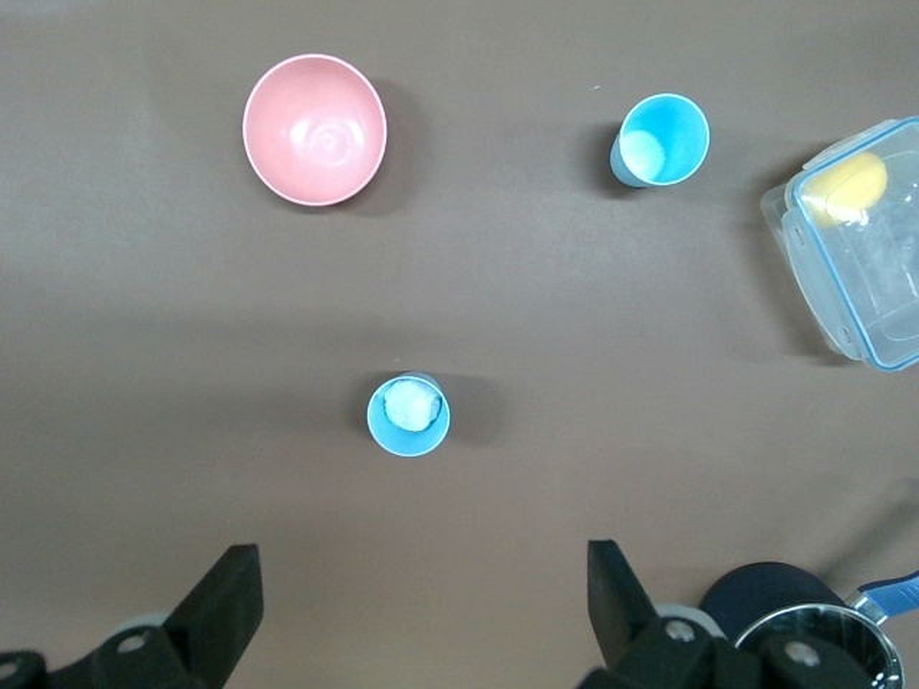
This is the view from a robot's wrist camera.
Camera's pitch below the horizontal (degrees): 82
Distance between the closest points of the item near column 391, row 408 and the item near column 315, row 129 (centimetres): 18
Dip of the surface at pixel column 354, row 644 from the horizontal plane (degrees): 0
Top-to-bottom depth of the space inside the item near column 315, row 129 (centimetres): 3
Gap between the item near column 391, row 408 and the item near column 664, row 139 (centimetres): 26
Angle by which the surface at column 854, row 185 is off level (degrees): 10
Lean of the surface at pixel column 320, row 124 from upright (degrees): 78
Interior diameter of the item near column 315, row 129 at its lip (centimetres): 12
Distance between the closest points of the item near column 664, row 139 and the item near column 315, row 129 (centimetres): 21
